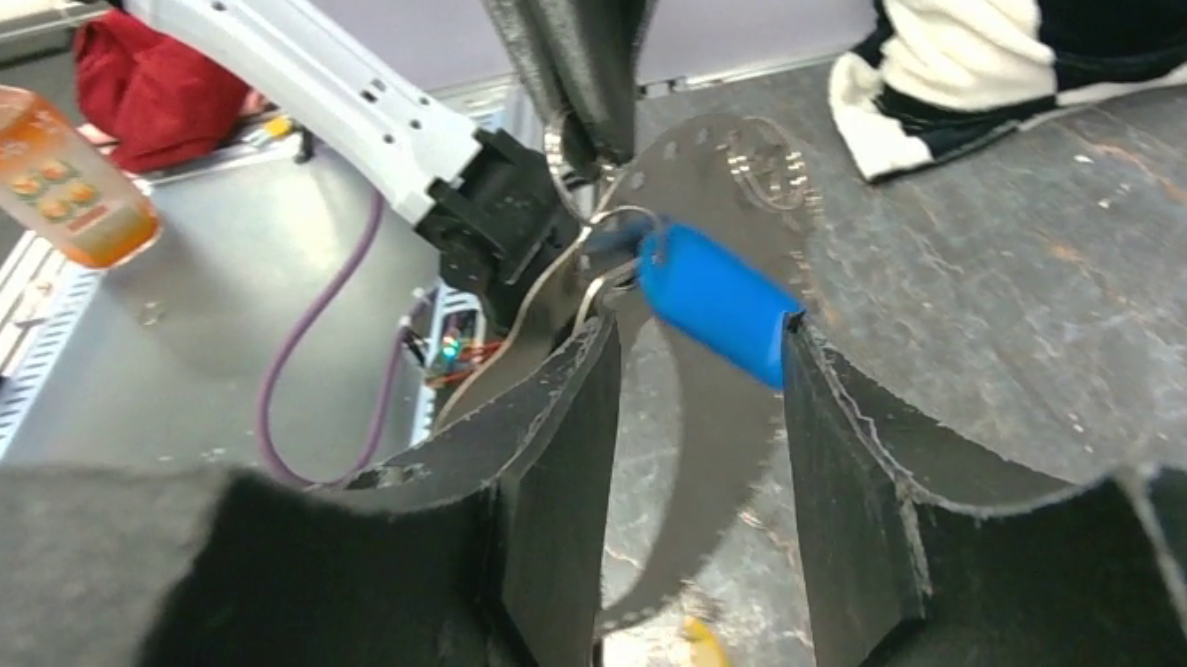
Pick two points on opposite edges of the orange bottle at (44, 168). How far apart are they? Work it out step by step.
Actual size ~ 8.1 cm
Edge pixels: (9, 211), (76, 131)
Apparent size = sqrt((76 - 9)**2 + (211 - 131)**2) = 104 px
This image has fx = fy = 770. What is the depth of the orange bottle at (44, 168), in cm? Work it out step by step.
Distance from the camera = focal length * actual size / apparent size = 770 * 8.1 / 104 = 60.0 cm
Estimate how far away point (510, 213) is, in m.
0.470
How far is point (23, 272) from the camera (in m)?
0.717
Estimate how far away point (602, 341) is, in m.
0.127
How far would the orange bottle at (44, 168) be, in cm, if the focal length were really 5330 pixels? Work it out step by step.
Distance from the camera = focal length * actual size / apparent size = 5330 * 8.1 / 104 = 415.1 cm
